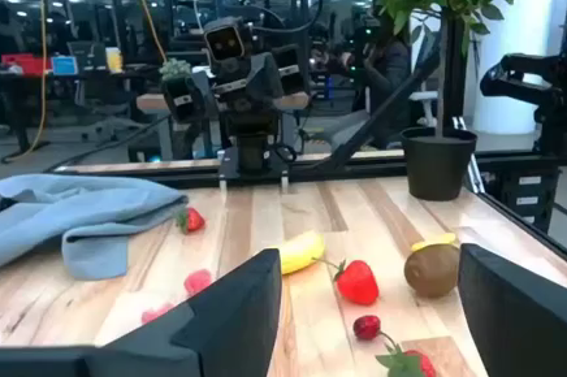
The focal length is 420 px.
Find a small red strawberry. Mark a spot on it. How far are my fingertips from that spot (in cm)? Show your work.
Where the fingertips would meet: at (367, 265), depth ~ 11.0 cm
Small red strawberry: at (354, 278), depth ~ 41.1 cm
Ahead = object depth - fingertip depth = 41.1 - 11.0 = 30.1 cm
Right of the fingertips ~ 1.5 cm
Down from the fingertips ~ 6.6 cm
Distance = sqrt(ahead**2 + right**2 + down**2) = sqrt(30.1**2 + 1.5**2 + 6.6**2) = 30.9 cm
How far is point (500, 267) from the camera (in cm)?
8.9
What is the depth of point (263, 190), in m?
0.731
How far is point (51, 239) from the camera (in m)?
0.524
